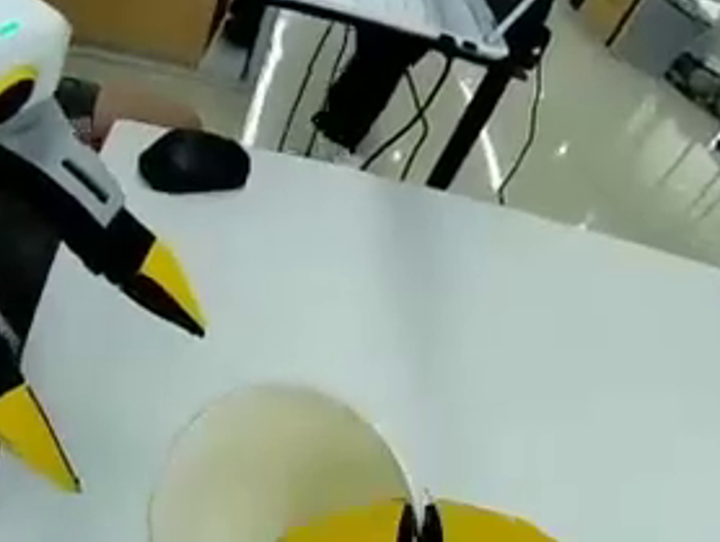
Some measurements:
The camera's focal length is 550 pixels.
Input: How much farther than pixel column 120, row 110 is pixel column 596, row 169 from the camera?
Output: 65.9 inches
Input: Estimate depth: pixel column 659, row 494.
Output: 16.3 inches
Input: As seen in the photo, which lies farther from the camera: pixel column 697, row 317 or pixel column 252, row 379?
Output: pixel column 697, row 317
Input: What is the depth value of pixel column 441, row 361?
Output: 17.2 inches
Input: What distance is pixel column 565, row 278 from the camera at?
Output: 22.3 inches
